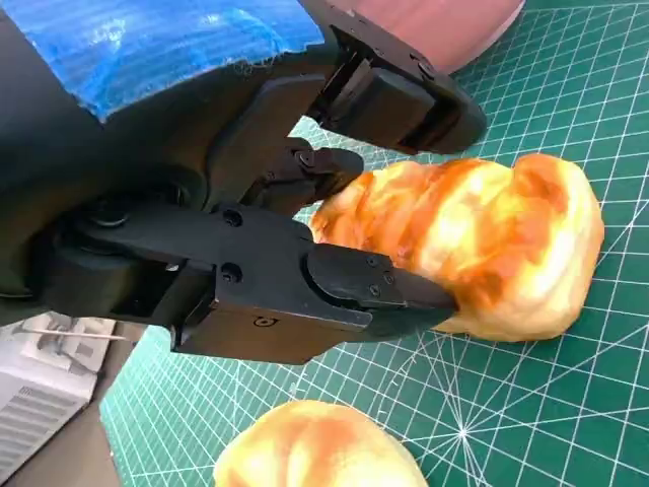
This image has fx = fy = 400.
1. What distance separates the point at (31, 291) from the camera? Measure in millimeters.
Approximately 62 mm
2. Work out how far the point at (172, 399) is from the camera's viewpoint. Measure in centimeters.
Approximately 26.2 cm
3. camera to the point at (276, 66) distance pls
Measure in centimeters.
Approximately 6.3 cm
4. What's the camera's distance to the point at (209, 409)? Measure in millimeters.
Approximately 225 mm
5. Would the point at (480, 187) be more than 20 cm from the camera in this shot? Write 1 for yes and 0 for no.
0
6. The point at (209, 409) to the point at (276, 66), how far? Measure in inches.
Approximately 8.3 in
